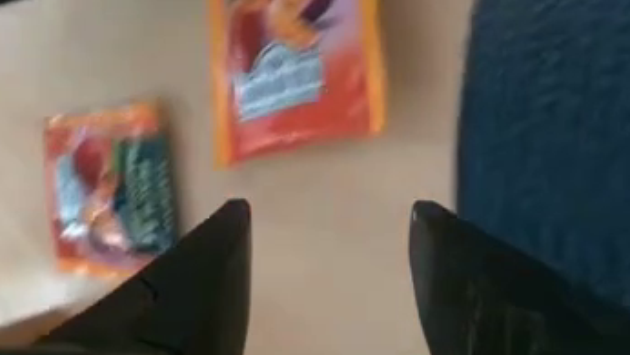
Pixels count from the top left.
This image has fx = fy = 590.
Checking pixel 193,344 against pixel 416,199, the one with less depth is pixel 193,344.
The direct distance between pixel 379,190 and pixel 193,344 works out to 96 mm.
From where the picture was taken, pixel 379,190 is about 152 mm away.
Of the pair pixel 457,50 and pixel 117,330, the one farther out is pixel 457,50.
